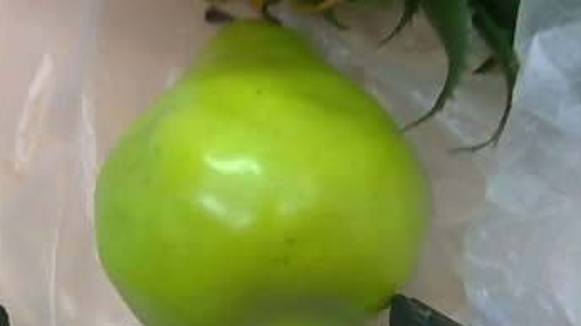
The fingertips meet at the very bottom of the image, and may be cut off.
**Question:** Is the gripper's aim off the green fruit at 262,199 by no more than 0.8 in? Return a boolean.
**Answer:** False

